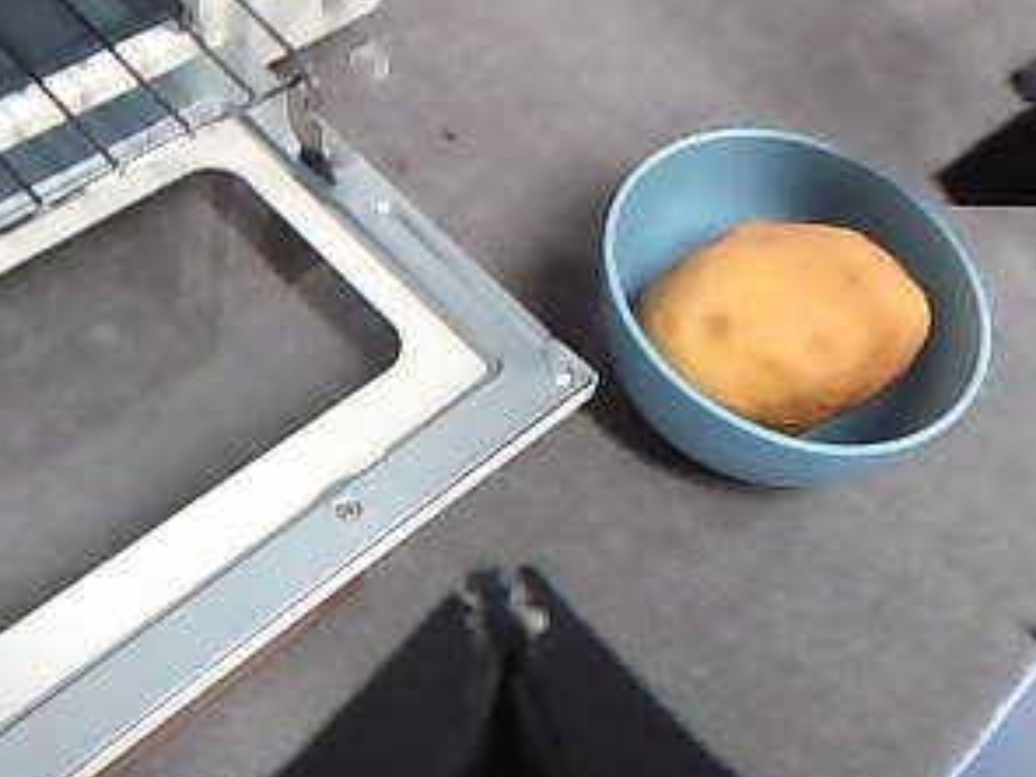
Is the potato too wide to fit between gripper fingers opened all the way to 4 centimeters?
yes

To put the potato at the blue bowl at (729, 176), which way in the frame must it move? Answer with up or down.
up

